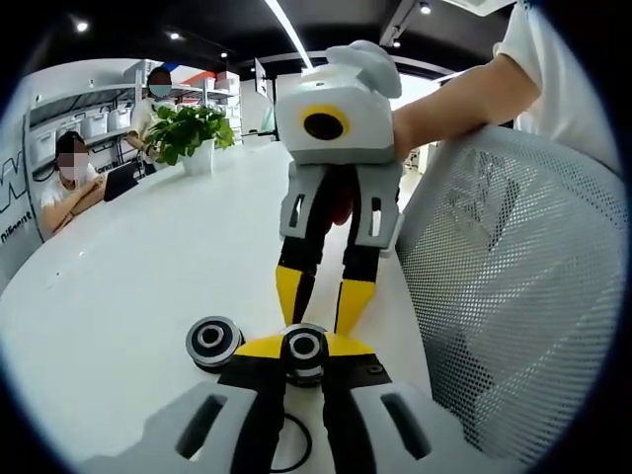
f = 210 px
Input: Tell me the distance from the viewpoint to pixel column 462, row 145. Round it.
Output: Looks like 18 cm.
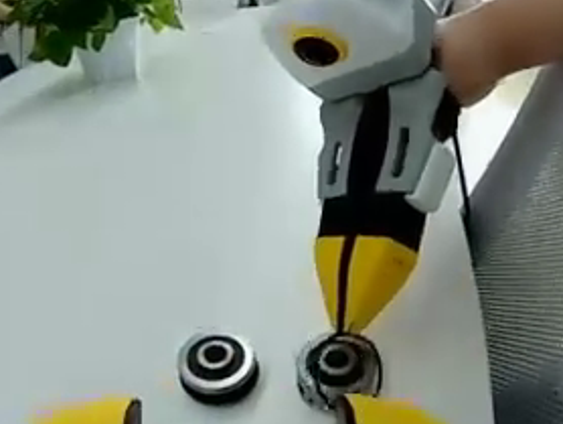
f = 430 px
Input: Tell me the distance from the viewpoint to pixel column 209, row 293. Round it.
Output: Looks like 29 cm.
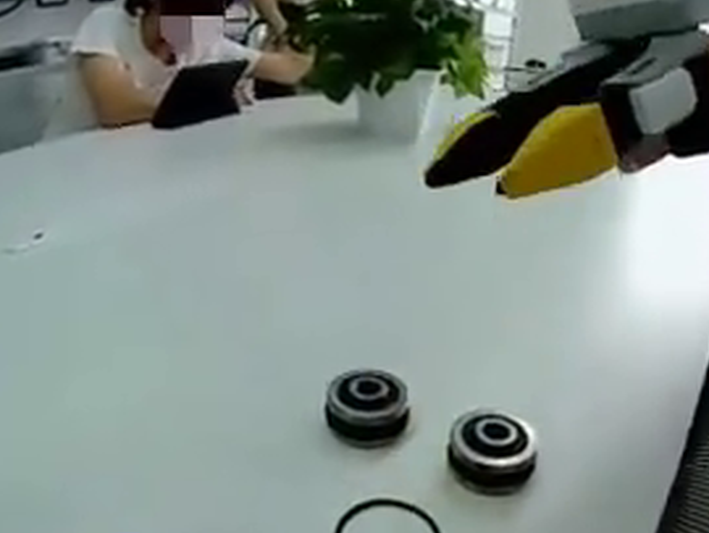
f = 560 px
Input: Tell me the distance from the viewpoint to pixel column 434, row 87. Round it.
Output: Looks like 95 cm.
